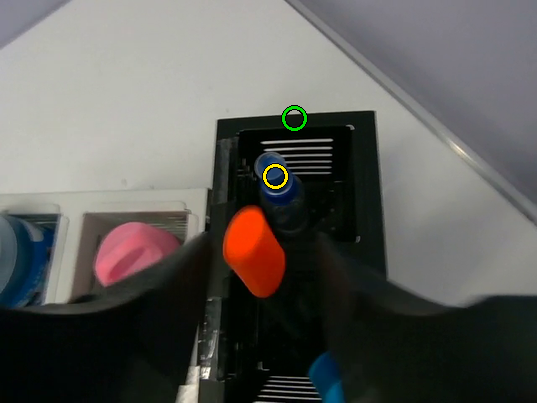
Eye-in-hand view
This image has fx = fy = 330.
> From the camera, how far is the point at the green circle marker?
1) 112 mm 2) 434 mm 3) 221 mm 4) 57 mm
3
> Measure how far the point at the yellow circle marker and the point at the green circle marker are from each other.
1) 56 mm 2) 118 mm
1
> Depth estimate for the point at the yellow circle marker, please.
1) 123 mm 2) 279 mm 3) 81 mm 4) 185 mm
4
